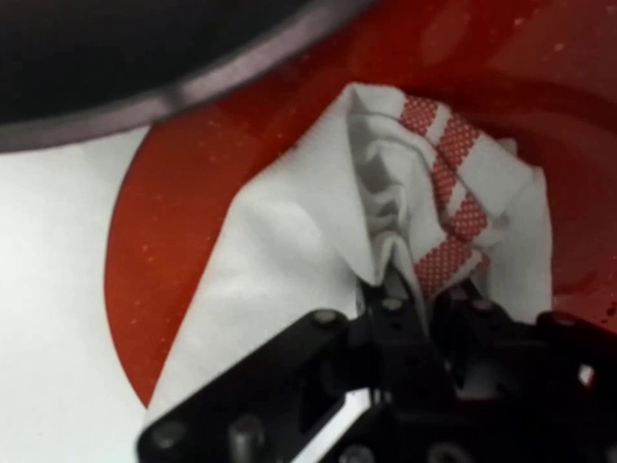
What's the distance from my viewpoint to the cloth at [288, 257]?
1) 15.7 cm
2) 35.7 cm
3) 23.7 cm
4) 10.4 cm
1)

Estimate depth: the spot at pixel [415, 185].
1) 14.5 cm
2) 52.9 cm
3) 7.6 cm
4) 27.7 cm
1)

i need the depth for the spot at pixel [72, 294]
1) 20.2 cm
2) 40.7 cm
1)

